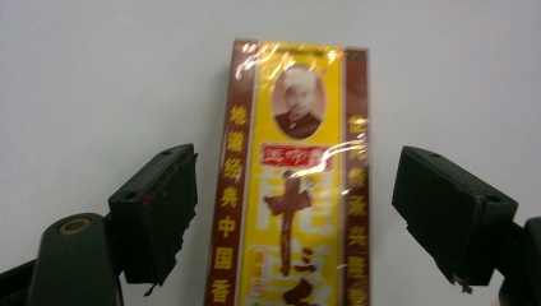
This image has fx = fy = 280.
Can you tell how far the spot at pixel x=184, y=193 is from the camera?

0.085 metres

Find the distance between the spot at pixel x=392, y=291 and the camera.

0.118 metres

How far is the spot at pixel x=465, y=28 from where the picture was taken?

0.150 metres

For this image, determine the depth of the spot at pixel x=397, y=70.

0.143 metres

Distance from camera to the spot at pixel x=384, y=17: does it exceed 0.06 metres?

yes

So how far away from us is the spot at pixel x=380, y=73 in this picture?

0.143 metres

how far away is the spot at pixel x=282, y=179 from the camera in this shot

0.105 metres

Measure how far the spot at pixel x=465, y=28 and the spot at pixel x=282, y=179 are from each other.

0.136 metres

